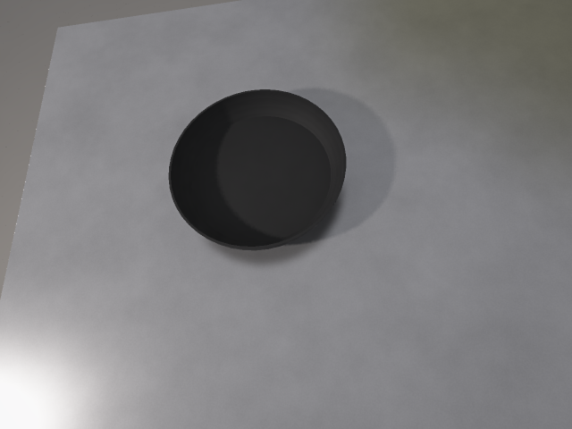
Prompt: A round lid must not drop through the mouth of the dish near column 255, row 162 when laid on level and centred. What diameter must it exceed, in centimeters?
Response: 12.7

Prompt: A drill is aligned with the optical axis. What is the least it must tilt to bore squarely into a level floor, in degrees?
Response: 22

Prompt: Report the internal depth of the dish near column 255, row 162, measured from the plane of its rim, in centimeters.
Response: 2.0

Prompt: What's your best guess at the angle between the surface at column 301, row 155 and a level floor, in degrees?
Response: 0

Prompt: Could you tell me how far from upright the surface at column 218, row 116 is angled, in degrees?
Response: 24

